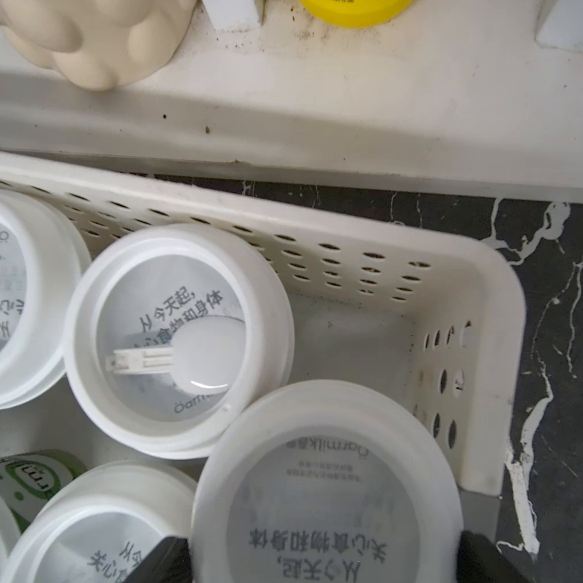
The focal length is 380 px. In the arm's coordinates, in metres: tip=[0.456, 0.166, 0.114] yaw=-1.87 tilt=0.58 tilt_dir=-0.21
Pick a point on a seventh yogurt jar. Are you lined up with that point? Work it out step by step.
Seventh yogurt jar: at (325, 535)
Where the gripper would land: (327, 555)
Offset right in the image ~ 0.000 m
Offset up in the image ~ 0.009 m
Image right, in the arm's axes = (cos(yaw), sin(yaw)) = (cos(-1.87), sin(-1.87)) = (-0.295, -0.956)
Image up, in the arm's axes = (-sin(yaw), cos(yaw)) = (0.956, -0.295)
Move = offset right * image right + offset up * image up = 0.000 * (-0.295, -0.956) + 0.009 * (0.956, -0.295) = (0.009, -0.003) m
New position = tip + move = (0.456, 0.166) + (0.009, -0.003) = (0.465, 0.163) m
Distance to move = sqrt(0.009**2 + (-0.003)**2) = 0.009 m
Lined up (within 0.02 m)? 0.009 < 0.02, so yes
